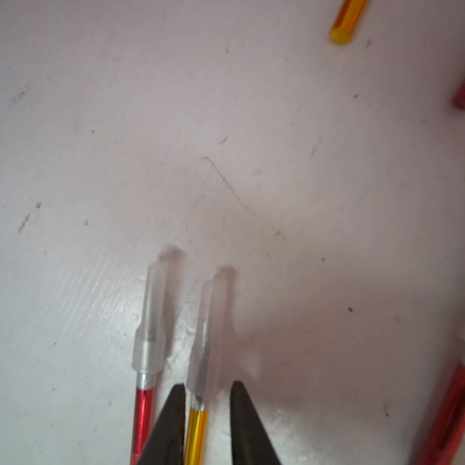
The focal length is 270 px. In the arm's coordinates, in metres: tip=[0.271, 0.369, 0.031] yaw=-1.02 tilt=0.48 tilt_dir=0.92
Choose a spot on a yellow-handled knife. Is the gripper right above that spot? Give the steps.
Yellow-handled knife: pixel (195, 431)
Spot straight below the gripper: (218, 377)
Gap right in the image ≈ -0.009 m
Gap up in the image ≈ -0.020 m
Image right, in the arm's axes = (cos(yaw), sin(yaw)) = (cos(-1.02), sin(-1.02)) = (0.523, -0.852)
Image up, in the arm's axes = (-sin(yaw), cos(yaw)) = (0.852, 0.523)
Move = gap right × image right + gap up × image up = -0.009 × (0.523, -0.852) + (-0.020) × (0.852, 0.523) = (-0.022, -0.003) m
New position = tip + move = (0.271, 0.369) + (-0.022, -0.003) = (0.249, 0.366) m
Length of the move = √((-0.022)² + (-0.003)²) = 0.022 m
Lined up (within 0.02 m)? 0.022 ≥ 0.02, so no
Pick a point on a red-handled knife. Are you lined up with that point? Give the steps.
Red-handled knife: pixel (143, 416)
Spot straight below the gripper: (218, 377)
Gap right in the image ≈ -0.032 m
Gap up in the image ≈ -0.017 m
Image right, in the arm's axes = (cos(yaw), sin(yaw)) = (cos(-1.02), sin(-1.02)) = (0.523, -0.852)
Image up, in the arm's axes = (-sin(yaw), cos(yaw)) = (0.852, 0.523)
Move = gap right × image right + gap up × image up = -0.032 × (0.523, -0.852) + (-0.017) × (0.852, 0.523) = (-0.031, 0.018) m
New position = tip + move = (0.271, 0.369) + (-0.031, 0.018) = (0.240, 0.387) m
Length of the move = √((-0.031)² + 0.018²) = 0.036 m
Lined up (within 0.02 m)? 0.036 ≥ 0.02, so no
